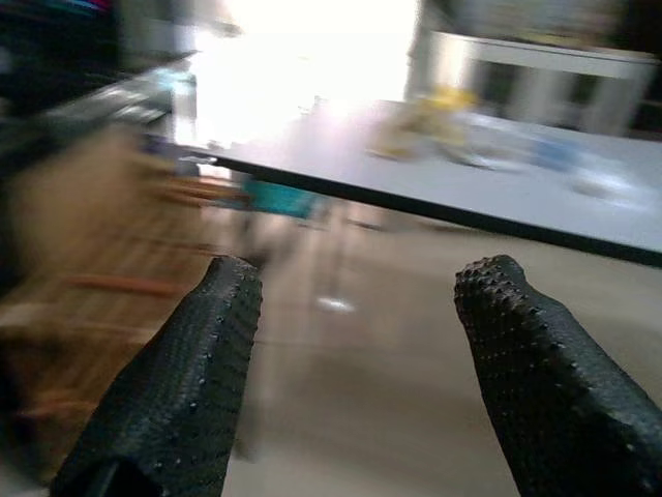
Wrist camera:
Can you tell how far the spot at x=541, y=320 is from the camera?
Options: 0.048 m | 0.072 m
0.072 m
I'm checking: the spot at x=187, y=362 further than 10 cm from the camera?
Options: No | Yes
No
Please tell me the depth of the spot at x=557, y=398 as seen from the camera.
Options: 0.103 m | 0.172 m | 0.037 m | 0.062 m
0.062 m
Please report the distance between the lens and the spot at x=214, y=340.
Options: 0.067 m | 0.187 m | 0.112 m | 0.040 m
0.067 m
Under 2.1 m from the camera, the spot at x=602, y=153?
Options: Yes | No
Yes
